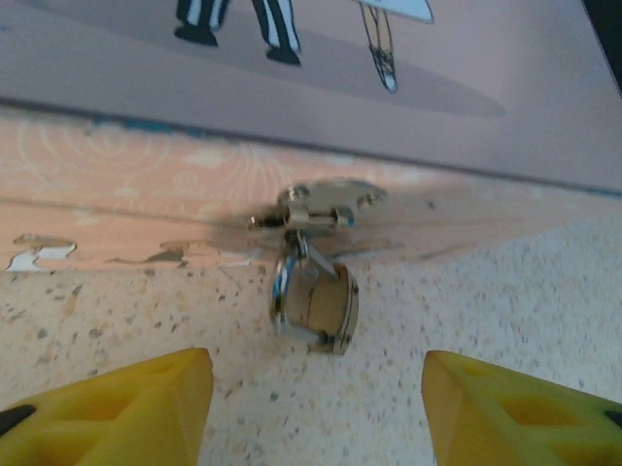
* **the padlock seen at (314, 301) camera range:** 12.9 centimetres
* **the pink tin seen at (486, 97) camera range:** 9.2 centimetres
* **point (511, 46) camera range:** 10.6 centimetres
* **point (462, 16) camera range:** 9.9 centimetres
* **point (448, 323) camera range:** 17.9 centimetres
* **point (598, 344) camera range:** 22.9 centimetres
